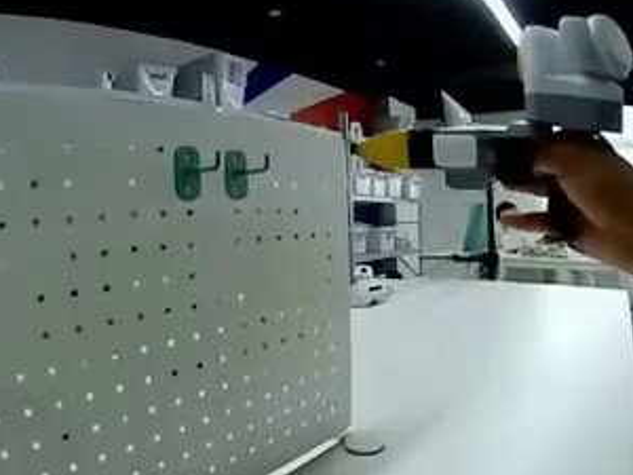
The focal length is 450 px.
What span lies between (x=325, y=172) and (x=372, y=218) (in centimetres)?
433.8

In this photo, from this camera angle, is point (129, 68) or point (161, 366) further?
point (129, 68)

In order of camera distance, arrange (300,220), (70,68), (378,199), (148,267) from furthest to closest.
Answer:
(378,199) > (70,68) > (300,220) > (148,267)

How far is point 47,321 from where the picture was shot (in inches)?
10.25

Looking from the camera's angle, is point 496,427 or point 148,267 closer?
point 148,267

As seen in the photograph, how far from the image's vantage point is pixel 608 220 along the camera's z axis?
23.0 cm

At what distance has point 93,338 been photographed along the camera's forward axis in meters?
0.287

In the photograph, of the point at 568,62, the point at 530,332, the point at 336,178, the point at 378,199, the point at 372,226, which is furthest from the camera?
the point at 372,226

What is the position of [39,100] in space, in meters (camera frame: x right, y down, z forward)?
(-0.188, -0.101, 0.256)

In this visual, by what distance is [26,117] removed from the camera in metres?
0.250

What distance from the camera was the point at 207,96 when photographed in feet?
8.794

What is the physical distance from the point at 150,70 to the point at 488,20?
3062mm

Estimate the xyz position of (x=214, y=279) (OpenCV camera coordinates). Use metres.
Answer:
(-0.088, 0.035, 0.375)

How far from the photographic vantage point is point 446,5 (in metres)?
3.440

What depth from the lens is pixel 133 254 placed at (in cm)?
31.6

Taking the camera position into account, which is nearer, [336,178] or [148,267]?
[148,267]

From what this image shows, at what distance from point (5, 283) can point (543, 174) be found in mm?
360

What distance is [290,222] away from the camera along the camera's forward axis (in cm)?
44.8

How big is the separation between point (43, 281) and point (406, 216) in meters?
4.890

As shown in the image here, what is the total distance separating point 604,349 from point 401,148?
81.5 centimetres

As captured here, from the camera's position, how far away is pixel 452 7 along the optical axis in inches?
136.73

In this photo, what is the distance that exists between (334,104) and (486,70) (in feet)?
6.541

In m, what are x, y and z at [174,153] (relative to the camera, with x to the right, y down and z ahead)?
(-0.114, -0.070, 0.344)
